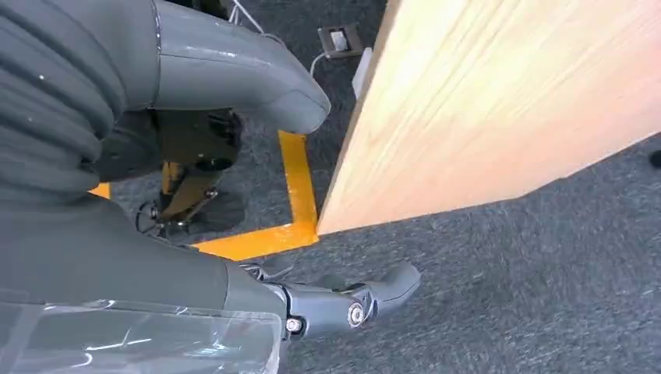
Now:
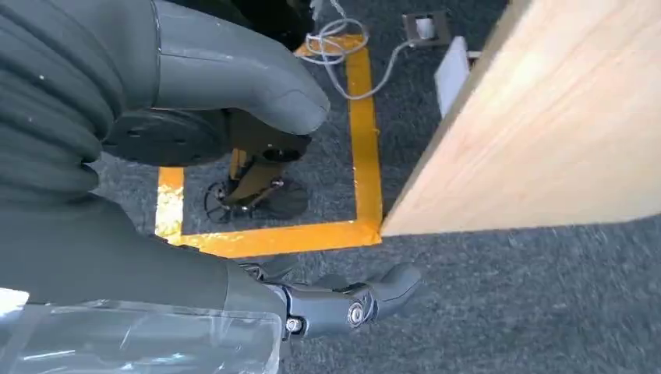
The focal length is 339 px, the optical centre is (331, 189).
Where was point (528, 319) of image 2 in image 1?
[453, 291]
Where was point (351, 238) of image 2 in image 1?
[291, 240]
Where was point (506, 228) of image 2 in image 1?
[427, 214]
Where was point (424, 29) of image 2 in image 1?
[338, 41]
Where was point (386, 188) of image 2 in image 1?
[318, 191]
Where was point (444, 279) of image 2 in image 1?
[379, 267]
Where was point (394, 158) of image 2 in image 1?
[323, 161]
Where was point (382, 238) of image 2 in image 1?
[319, 237]
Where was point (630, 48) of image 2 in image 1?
[471, 56]
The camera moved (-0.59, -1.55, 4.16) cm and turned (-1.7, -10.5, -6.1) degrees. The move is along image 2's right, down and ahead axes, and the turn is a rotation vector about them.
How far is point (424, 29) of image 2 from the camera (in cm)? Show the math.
Same point in image 1: (338, 41)
Lens distortion: small
With the camera's turn undone = (338, 41) rotated by (1.7, 10.5, 6.1) degrees = (419, 30)
Disparity in x = 419 - 424 = -5 px, too small to triangulate
Depth ≈ 91.5 cm
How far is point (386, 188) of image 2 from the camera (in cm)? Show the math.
Same point in image 1: (318, 191)
Lens distortion: small
With the camera's turn undone = (318, 191) rotated by (1.7, 10.5, 6.1) degrees = (381, 183)
Disparity in x = 381 - 386 = -5 px, too small to triangulate
Depth ≈ 78.7 cm
